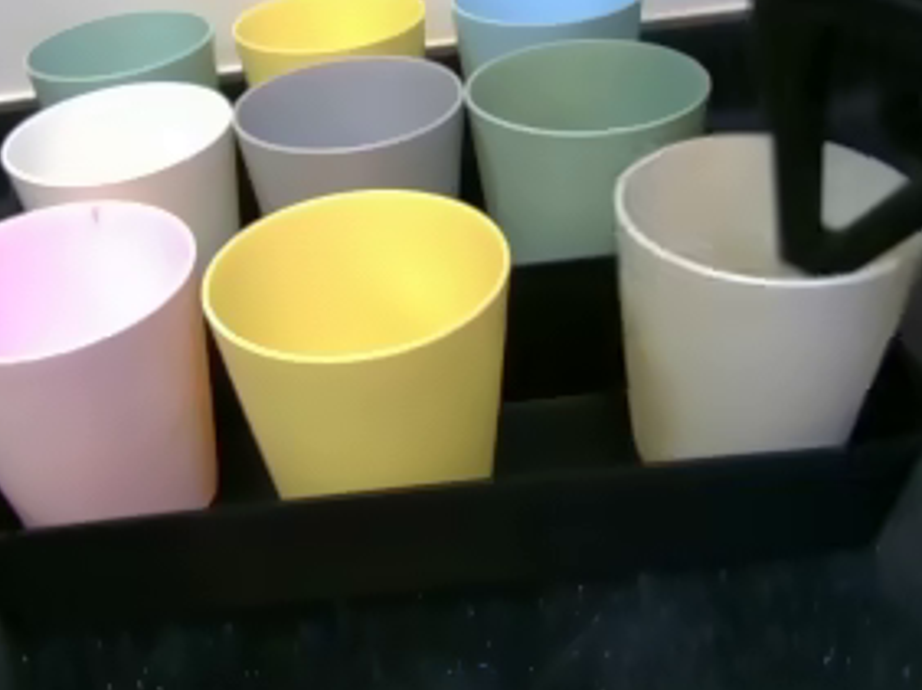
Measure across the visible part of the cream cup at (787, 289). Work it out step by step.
Actual size: about 6.8 cm
Opposite edges: (623, 304), (916, 279)
Size in pixels = sqrt((916 - 623)^2 + (304 - 279)^2) = 294 px
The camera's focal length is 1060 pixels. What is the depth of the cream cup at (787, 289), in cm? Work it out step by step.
Distance = focal length * actual size / size in pixels = 1060 * 6.8 / 294 = 24.5 cm
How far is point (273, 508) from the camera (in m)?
0.265
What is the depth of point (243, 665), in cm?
27.6
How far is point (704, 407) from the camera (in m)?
0.268
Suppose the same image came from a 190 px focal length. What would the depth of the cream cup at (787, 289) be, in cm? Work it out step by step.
Distance = focal length * actual size / size in pixels = 190 * 6.8 / 294 = 4.4 cm
